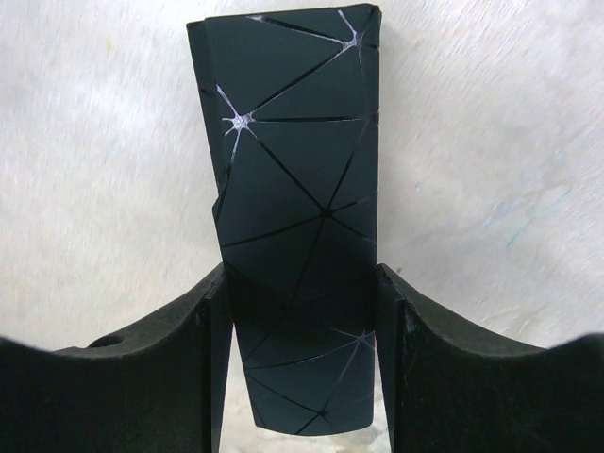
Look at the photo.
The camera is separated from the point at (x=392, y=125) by 5.4 inches.
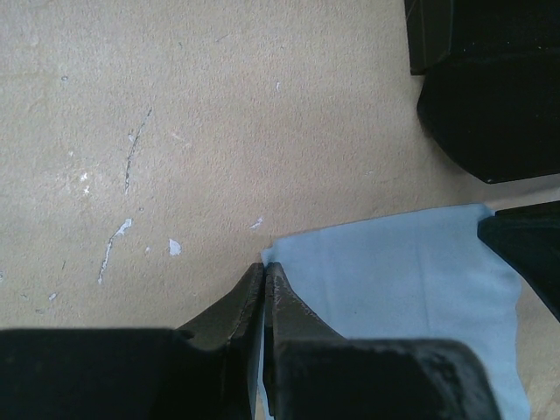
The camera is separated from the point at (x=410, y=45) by 5.8 inches.
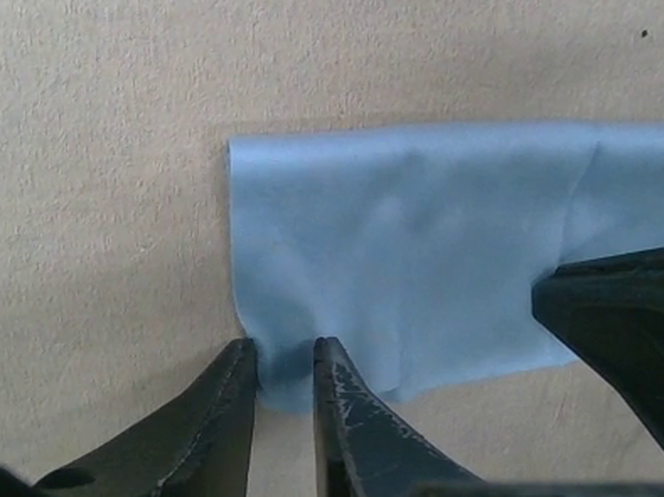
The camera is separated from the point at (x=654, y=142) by 6.4 inches.
